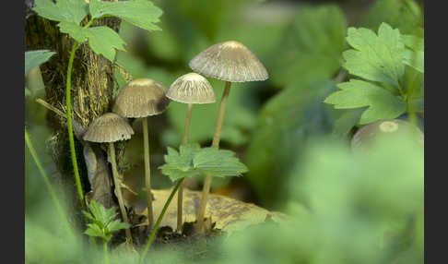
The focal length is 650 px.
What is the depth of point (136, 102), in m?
0.316
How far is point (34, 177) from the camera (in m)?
0.319
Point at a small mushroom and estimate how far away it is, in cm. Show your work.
Position in the image: (229, 72)
Edge pixels: (198, 229), (233, 41)
Apparent size = √((233 - 198)² + (229 - 41)²) = 191 px
Real size ≈ 9.1 cm
Distance = focal length × real size / apparent size = 650 × 9.1 / 191 = 31.0 cm
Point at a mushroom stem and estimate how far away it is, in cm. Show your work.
Position in the image: (215, 144)
Edge pixels: (198, 231), (228, 81)
Apparent size = √((228 - 198)² + (231 - 81)²) = 153 px
Real size ≈ 7.9 cm
Distance = focal length × real size / apparent size = 650 × 7.9 / 153 = 33.6 cm
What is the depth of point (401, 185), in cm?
16.2
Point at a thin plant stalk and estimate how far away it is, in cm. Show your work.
Position in the image: (69, 119)
Edge pixels: (82, 208), (84, 27)
Apparent size = √((84 - 82)² + (208 - 27)²) = 181 px
Real size ≈ 8.3 cm
Distance = focal length × real size / apparent size = 650 × 8.3 / 181 = 29.8 cm
